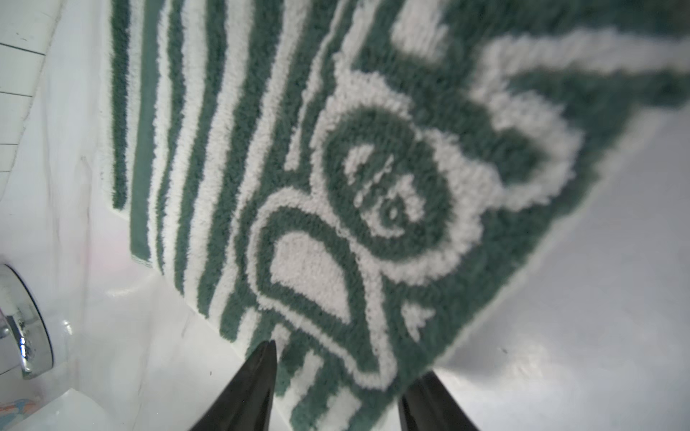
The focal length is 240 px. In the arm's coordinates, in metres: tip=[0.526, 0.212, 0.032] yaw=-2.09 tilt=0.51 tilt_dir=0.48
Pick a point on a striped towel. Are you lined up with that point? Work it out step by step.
Striped towel: at (348, 154)
Going straight down, the gripper lands at: (337, 353)
Offset right in the image ~ 0.007 m
Offset up in the image ~ 0.071 m
Image right, in the arm's axes = (cos(yaw), sin(yaw)) = (cos(-2.09), sin(-2.09)) = (-0.496, -0.868)
Image up, in the arm's axes = (-sin(yaw), cos(yaw)) = (0.868, -0.496)
Move = offset right * image right + offset up * image up = 0.007 * (-0.496, -0.868) + 0.071 * (0.868, -0.496) = (0.058, -0.041) m
Goal = tip + move = (0.526, 0.212) + (0.058, -0.041) = (0.584, 0.171) m
Length of the move = sqrt(0.058**2 + (-0.041)**2) = 0.071 m
Lined up (within 0.02 m)? 0.071 >= 0.02, so no
